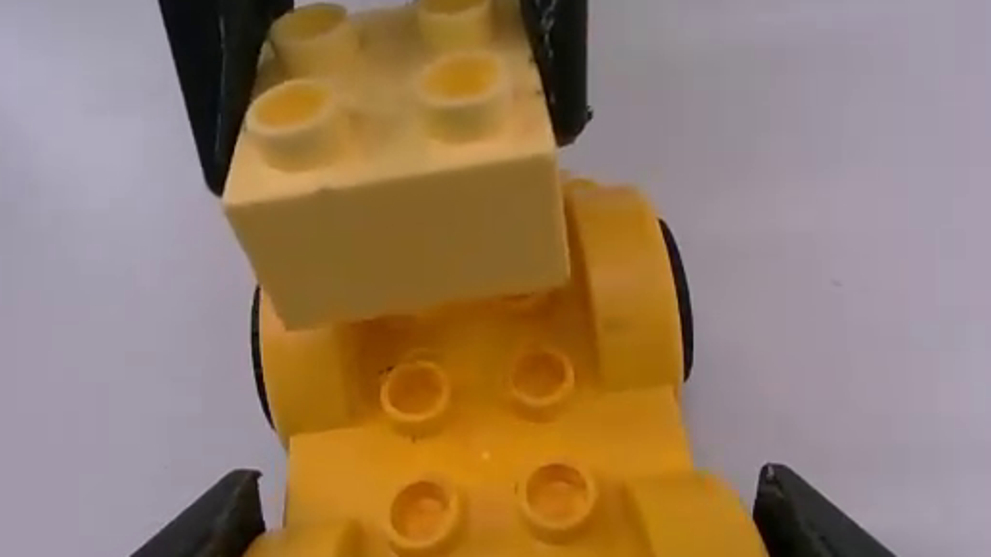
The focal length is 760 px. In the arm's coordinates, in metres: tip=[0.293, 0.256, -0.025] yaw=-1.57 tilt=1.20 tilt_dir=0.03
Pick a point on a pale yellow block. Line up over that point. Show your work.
Pale yellow block: pixel (423, 239)
Going straight down, the gripper lands at: (516, 513)
Offset right in the picture ≈ -0.007 m
Offset up in the picture ≈ 0.014 m
Picture right, in the arm's axes = (cos(yaw), sin(yaw)) = (cos(-1.57), sin(-1.57)) = (0.001, -1.000)
Picture up, in the arm's axes = (-sin(yaw), cos(yaw)) = (1.000, 0.001)
Move = offset right × picture right + offset up × picture up = -0.007 × (0.001, -1.000) + 0.014 × (1.000, 0.001) = (0.014, 0.007) m
Target = tip + move = (0.293, 0.256) + (0.014, 0.007) = (0.307, 0.263) m
Length of the move = √(0.014² + 0.007²) = 0.016 m
Lined up to begin with (within 0.02 m)? 0.016 < 0.02, so yes
